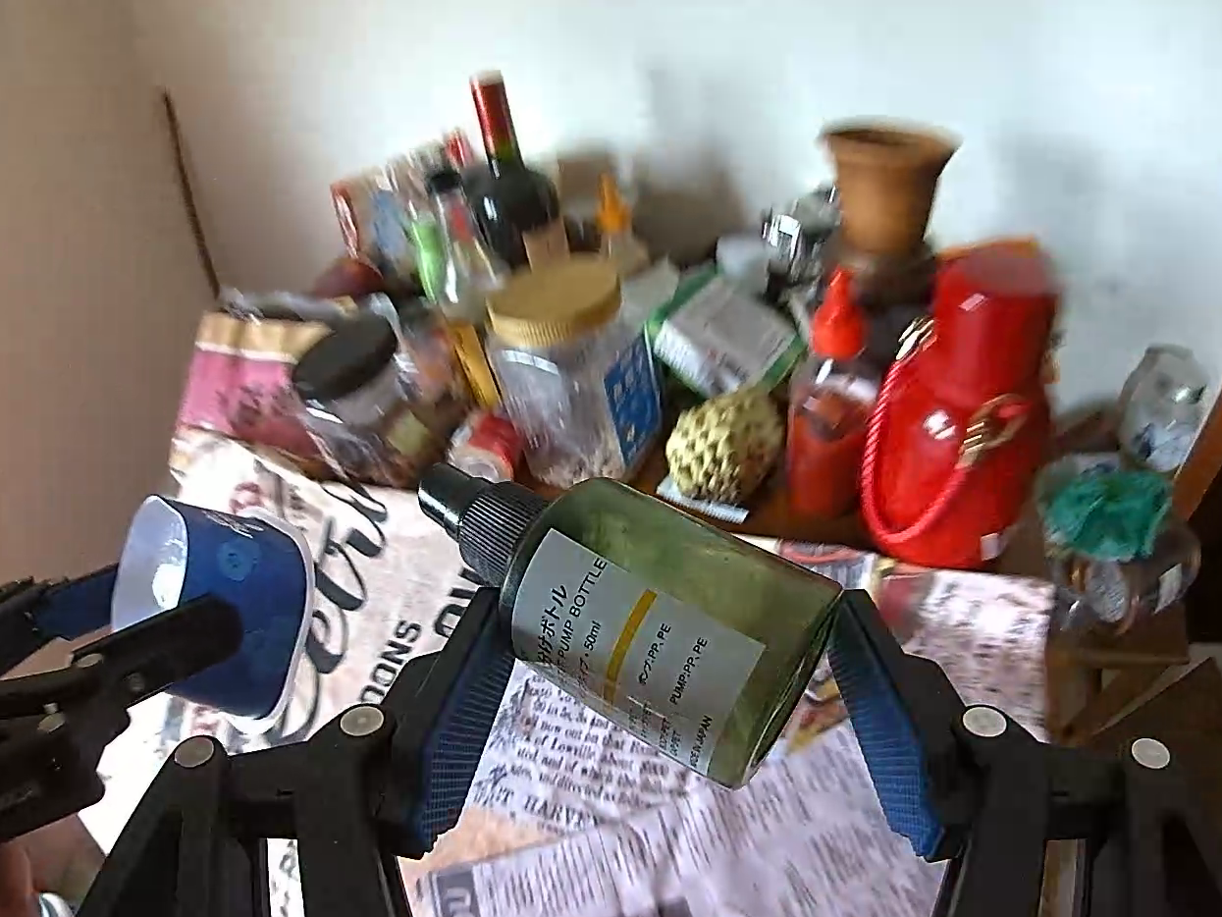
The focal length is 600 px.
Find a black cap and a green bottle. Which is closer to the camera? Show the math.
Black cap: pixel (358, 350), depth ≈ 38.7 cm
Green bottle: pixel (685, 633), depth ≈ 9.3 cm
Depths: 9.3 < 38.7
Closer to the camera: green bottle
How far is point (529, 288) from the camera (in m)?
0.39
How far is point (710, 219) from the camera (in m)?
0.59
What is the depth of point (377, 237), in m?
0.66
